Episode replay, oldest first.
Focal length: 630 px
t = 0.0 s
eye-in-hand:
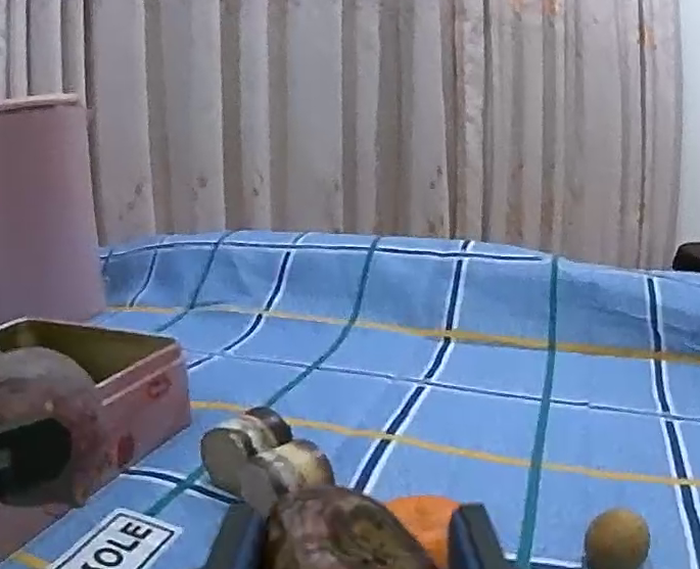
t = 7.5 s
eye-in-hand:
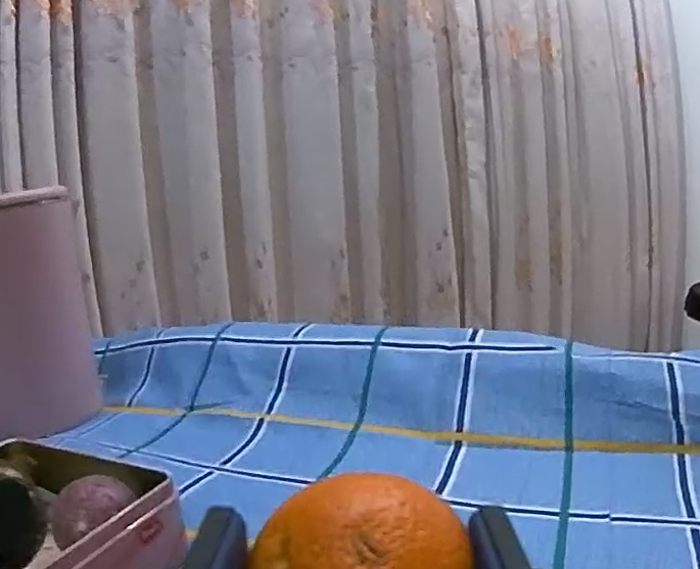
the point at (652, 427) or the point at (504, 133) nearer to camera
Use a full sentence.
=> Between the point at (652, 427) and the point at (504, 133), the lens is nearest to the point at (652, 427).
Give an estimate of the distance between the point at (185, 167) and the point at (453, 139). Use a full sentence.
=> The distance from the point at (185, 167) to the point at (453, 139) is 0.73 m.
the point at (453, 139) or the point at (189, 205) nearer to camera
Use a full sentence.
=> Weighing the point at (453, 139) against the point at (189, 205) for camera distance, the nearer is the point at (189, 205).
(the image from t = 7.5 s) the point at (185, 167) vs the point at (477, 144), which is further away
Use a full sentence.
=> As for the point at (185, 167) and the point at (477, 144), the farther away is the point at (477, 144).
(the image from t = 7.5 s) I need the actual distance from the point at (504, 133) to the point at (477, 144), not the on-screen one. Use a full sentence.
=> distance from the point at (504, 133) to the point at (477, 144) is roughly 0.15 m
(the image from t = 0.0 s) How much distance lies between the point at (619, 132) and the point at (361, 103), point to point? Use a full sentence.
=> As the crow flies, the point at (619, 132) to the point at (361, 103) is 1.14 m.
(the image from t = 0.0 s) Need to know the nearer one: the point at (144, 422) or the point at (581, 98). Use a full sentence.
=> Of the point at (144, 422) and the point at (581, 98), the shallower in depth is the point at (144, 422).
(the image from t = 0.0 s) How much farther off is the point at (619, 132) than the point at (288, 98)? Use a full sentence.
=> The camera's distance to the point at (619, 132) is greater than its distance to the point at (288, 98) by 0.69 m.
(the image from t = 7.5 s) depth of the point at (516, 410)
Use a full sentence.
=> The camera is separated from the point at (516, 410) by 0.43 m.
